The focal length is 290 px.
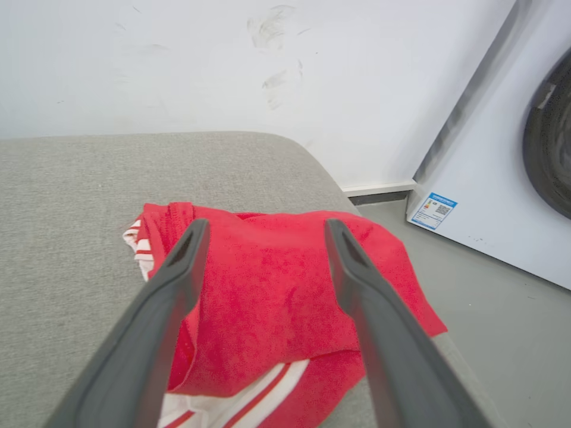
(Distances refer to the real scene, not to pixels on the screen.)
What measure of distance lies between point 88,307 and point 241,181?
18.9 cm

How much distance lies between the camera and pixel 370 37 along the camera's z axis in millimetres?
544

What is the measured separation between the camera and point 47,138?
33.9 centimetres

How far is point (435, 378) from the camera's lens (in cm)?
5.8

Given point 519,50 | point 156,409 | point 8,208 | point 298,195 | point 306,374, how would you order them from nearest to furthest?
point 156,409 → point 306,374 → point 8,208 → point 298,195 → point 519,50

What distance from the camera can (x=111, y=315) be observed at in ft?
0.603

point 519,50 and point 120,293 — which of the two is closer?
point 120,293

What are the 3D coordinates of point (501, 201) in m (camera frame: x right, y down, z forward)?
(0.528, -0.030, 0.741)

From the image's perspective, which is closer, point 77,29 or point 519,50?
point 77,29

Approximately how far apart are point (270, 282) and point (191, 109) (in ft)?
1.428

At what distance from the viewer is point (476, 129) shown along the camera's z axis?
664 millimetres

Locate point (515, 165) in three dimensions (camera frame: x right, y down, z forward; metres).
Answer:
(0.520, -0.110, 0.679)

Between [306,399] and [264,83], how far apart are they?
50.4 centimetres

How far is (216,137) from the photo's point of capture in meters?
0.396

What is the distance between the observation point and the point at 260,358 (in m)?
0.163

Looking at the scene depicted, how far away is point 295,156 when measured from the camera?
0.403 meters

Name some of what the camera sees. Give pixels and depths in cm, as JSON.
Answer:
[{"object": "white washing machine", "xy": [539, 178], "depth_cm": 65.1}]

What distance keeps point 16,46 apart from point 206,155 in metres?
0.331
